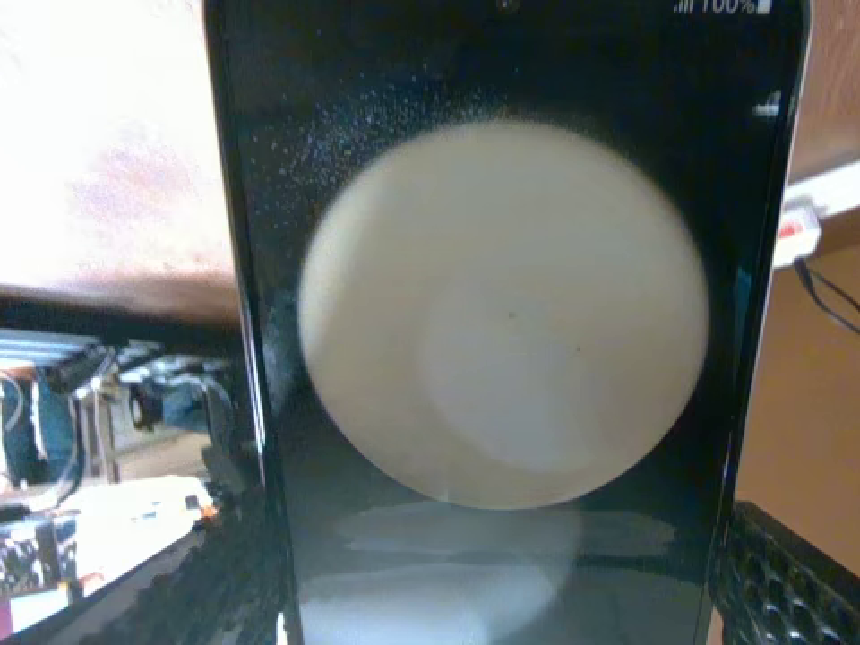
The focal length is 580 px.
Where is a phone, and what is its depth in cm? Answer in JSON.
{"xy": [665, 77], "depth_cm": 7.0}
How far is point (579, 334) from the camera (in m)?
0.078
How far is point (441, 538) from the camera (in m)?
0.089
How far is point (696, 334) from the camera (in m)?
0.079
